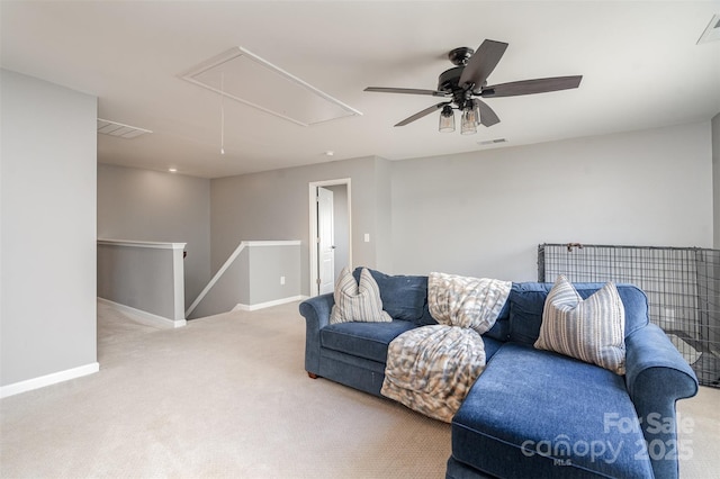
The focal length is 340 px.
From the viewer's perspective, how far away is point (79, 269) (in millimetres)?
2812

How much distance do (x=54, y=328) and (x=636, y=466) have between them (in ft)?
12.1

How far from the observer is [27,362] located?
8.33ft

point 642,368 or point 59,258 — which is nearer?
point 642,368

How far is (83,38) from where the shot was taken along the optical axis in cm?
208

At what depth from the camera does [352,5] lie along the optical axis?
1.77 m

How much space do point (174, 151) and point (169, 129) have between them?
1.14 meters

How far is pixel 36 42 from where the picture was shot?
2.11 m

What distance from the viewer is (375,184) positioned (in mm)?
5254

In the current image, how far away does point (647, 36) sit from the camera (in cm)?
206

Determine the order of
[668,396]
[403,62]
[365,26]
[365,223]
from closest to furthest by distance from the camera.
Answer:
[668,396] < [365,26] < [403,62] < [365,223]

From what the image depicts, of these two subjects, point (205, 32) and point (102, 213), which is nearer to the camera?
point (205, 32)

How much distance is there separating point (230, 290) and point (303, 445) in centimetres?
387

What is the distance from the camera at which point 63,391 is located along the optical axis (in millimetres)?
2508

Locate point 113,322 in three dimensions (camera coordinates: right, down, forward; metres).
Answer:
(-3.20, 1.07, 4.37)

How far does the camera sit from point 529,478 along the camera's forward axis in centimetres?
123

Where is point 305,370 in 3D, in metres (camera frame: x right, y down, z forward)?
(-0.46, 1.10, 2.83)

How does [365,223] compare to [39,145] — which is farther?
[365,223]

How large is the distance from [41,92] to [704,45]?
469cm

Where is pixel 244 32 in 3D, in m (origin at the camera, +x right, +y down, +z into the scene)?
(-0.69, -1.24, 2.01)

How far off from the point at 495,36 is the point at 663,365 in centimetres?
194

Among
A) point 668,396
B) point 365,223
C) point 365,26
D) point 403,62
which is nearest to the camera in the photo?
point 668,396

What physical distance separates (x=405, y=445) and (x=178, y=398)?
163cm
